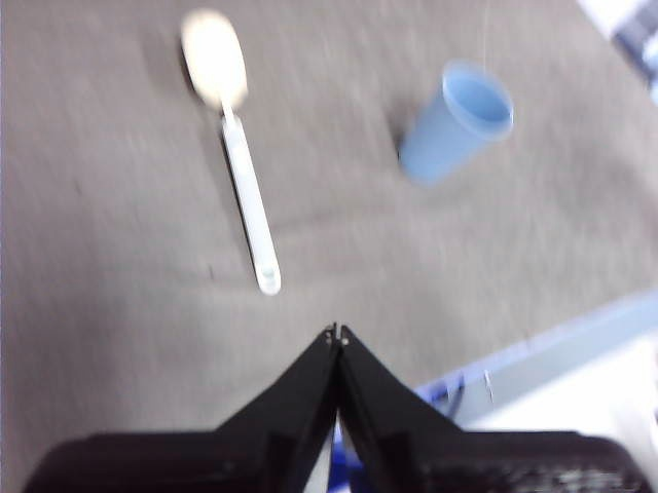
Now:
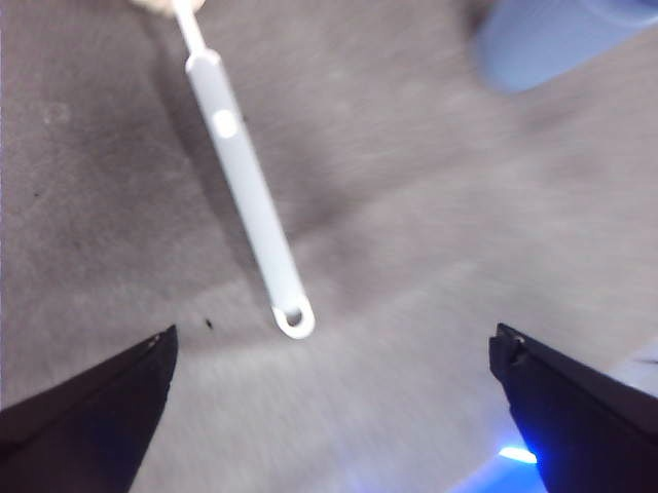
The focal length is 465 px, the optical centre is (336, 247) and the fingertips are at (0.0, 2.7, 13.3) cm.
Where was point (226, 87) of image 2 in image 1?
[247, 146]
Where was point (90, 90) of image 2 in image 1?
[160, 136]
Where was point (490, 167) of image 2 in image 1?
[404, 219]
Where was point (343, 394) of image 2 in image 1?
[295, 332]
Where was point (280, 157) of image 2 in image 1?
[272, 190]
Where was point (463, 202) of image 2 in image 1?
[385, 235]
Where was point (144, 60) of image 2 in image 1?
[196, 127]
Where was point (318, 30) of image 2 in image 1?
[302, 127]
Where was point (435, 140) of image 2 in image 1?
[370, 198]
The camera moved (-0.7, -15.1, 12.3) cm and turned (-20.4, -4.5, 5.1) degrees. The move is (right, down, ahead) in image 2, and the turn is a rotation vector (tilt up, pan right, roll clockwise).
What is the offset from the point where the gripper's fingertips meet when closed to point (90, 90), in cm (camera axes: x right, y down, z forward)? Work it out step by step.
Match in image 1: (160, 136)
Lens distortion: small
Corrected for the turn = (160, 136) rotated by (20.4, 4.5, -5.1) degrees = (158, -39)
Shift in y = -39 - 90 = -129 px
Pixels from centre = -39 - 247 = -286 px
Depth = (focal length · move down - pixels from centre · move ahead) / shift = (465 · (-15.1) - (-286) · 12.3) / (-129) = (-7021.5 - (-3517.8)) / (-129) = -3503.7 / (-129) = 27.2 cm
Right of the camera = (x - centre x) · depth / focal length = (90 - 336) · 27.2 / 465 = -14.4 cm
Down from the camera = (y - centre y) · depth / focal length = (90 - 247) · 27.2 / 465 = -9.2 cm
Offset = (right, down, depth) - fingertips = (-14.4, -9.2, 27.2) - (0.0, 2.7, 13.3) = (-14.4, -11.9, 13.9) cm
If I closed now, would that point be between the fingertips? no
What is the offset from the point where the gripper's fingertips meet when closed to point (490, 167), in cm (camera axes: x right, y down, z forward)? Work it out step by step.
Match in image 1: (404, 219)
Lens distortion: small
Corrected for the turn = (404, 219) rotated by (20.4, 4.5, -5.1) degrees = (439, 31)
Shift in y = 31 - 167 = -136 px
Pixels from centre = 31 - 247 = -216 px
Depth = (focal length · move down - pixels from centre · move ahead) / shift = (465 · (-15.1) - (-216) · 12.3) / (-136) = (-7021.5 - (-2656.8)) / (-136) = -4364.7 / (-136) = 32.1 cm
Right of the camera = (x - centre x) · depth / focal length = (490 - 336) · 32.1 / 465 = 10.6 cm
Down from the camera = (y - centre y) · depth / focal length = (167 - 247) · 32.1 / 465 = -5.5 cm
Offset = (right, down, depth) - fingertips = (10.6, -5.5, 32.1) - (0.0, 2.7, 13.3) = (10.6, -8.2, 18.8) cm
If I closed now, would that point be between the fingertips? no
